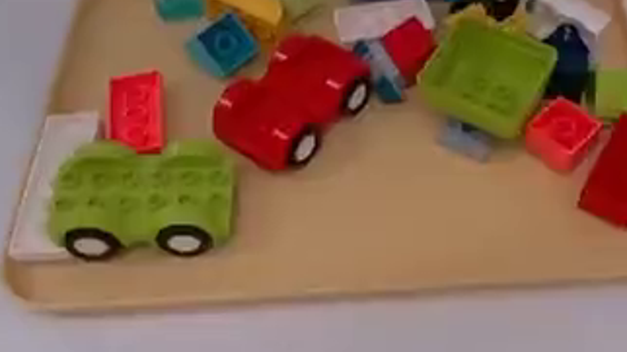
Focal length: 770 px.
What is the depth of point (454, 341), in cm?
39.0
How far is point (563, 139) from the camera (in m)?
0.442
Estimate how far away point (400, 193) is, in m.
0.443
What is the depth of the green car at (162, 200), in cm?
40.8
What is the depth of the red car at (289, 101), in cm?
48.6
